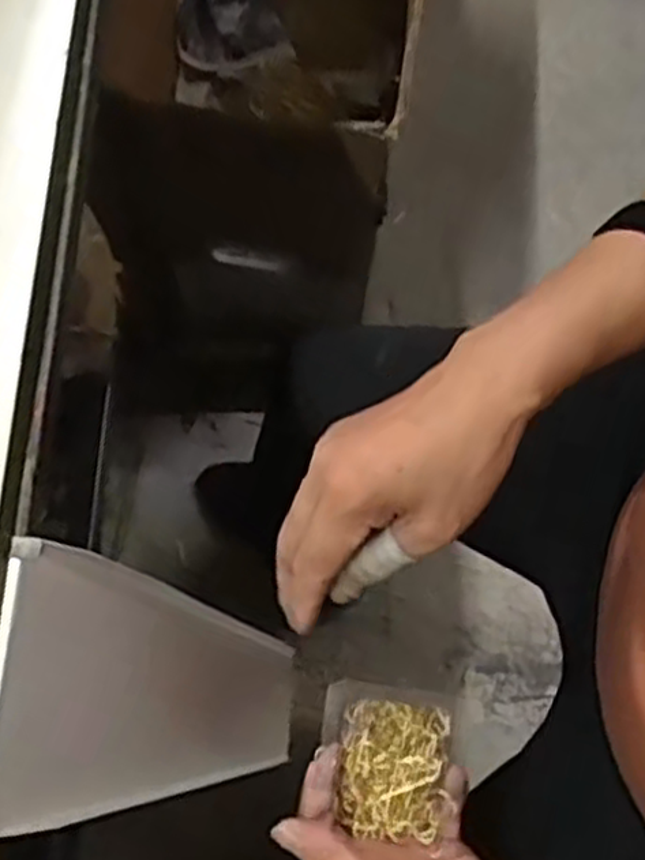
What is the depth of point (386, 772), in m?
0.470
